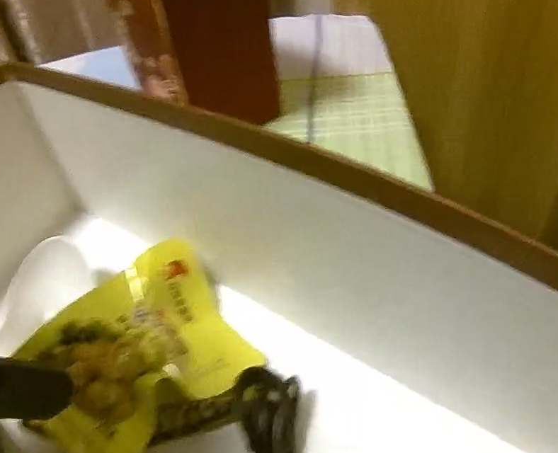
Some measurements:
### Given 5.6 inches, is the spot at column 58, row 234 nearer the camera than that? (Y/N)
N

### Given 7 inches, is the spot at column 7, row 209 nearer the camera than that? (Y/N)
N

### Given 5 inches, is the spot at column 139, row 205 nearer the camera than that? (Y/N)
N

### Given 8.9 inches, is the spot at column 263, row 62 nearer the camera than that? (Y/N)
N

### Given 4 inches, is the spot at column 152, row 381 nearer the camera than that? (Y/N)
N

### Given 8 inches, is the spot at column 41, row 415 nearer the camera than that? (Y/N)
Y

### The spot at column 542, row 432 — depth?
I'd say 6.6 inches.

